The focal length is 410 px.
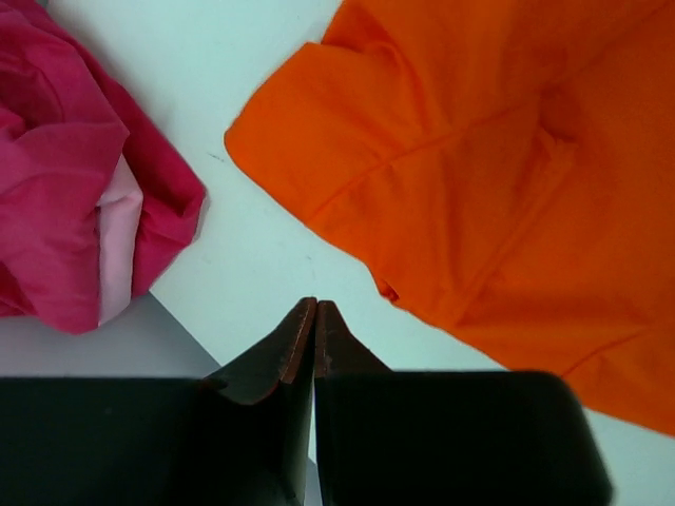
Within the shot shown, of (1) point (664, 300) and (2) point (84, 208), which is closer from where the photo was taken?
(1) point (664, 300)

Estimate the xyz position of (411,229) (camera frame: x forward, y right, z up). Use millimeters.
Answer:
(296, 56, 22)

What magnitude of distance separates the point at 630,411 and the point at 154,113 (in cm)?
44.8

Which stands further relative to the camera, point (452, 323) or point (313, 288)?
point (313, 288)

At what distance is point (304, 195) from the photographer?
31.0 cm

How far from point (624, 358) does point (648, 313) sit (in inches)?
1.57

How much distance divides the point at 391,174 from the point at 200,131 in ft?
0.553

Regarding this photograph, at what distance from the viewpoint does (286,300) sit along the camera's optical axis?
39.1 cm

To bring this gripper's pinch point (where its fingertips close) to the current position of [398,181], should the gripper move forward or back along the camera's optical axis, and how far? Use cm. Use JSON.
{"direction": "forward", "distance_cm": 13.7}

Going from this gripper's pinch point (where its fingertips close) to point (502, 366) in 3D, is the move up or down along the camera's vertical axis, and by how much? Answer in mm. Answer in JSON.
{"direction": "down", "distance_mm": 70}

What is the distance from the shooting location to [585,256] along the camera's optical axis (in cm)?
26.8

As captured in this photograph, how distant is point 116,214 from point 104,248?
36mm

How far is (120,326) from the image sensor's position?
44.6 centimetres

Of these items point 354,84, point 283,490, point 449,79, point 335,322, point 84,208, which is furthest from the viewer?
point 84,208

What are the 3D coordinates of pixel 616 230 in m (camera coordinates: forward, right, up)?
(0.255, 0.177, 0.018)

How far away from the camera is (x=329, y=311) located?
0.129 m

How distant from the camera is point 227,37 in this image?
0.982 feet

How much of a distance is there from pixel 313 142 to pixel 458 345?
0.658 ft

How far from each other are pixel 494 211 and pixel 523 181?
1.01 inches

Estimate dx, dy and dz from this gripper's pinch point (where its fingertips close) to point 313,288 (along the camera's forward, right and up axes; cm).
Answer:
(22.3, -1.2, -0.9)

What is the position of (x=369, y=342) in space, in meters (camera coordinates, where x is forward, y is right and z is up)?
(0.376, 0.033, -0.075)

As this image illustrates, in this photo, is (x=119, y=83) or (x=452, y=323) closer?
(x=452, y=323)

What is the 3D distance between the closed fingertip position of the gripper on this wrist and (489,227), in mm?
173

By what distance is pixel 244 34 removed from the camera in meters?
0.294

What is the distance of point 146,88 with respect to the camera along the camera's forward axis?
13.51 inches

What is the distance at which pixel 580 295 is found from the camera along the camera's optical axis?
27.9 cm

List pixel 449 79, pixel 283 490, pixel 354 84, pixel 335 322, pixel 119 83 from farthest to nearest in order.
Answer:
pixel 119 83
pixel 354 84
pixel 449 79
pixel 335 322
pixel 283 490
